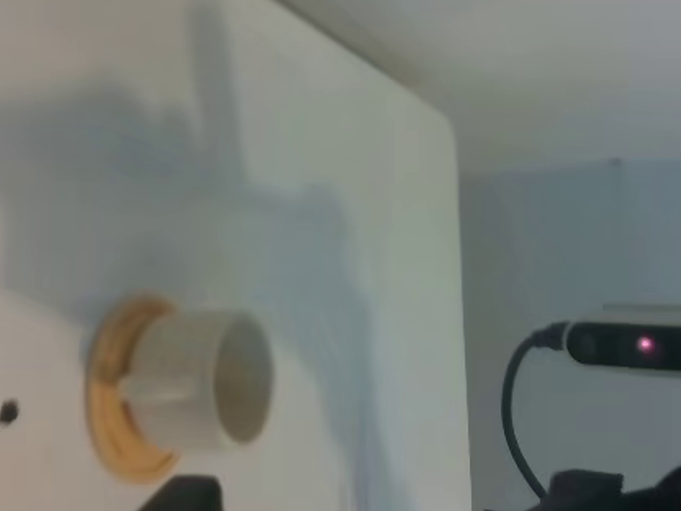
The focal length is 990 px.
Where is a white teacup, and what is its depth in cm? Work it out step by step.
Location: (198, 384)
Edge pixels: (196, 312), (196, 449)
Size in pixels = 449 - 312 = 137 px
Real size ≈ 5.2 cm
Depth = focal length · real size / size in pixels = 990 · 5.2 / 137 = 37.6 cm
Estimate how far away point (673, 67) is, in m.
0.665
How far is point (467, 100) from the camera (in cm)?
72.8
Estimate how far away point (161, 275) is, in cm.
37.7
